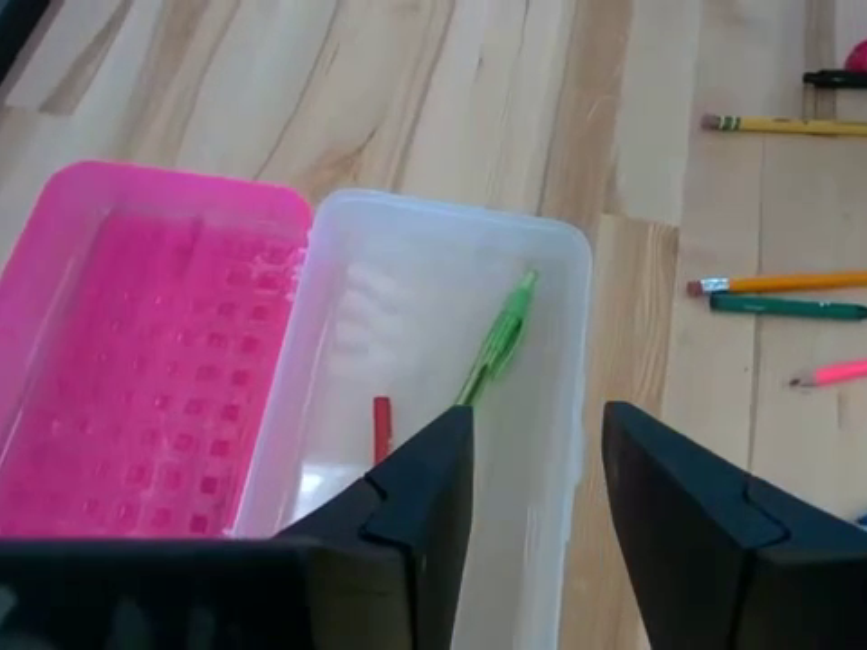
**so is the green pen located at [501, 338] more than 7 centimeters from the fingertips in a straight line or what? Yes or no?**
Yes

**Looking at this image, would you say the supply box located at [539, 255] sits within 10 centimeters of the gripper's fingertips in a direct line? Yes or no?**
No

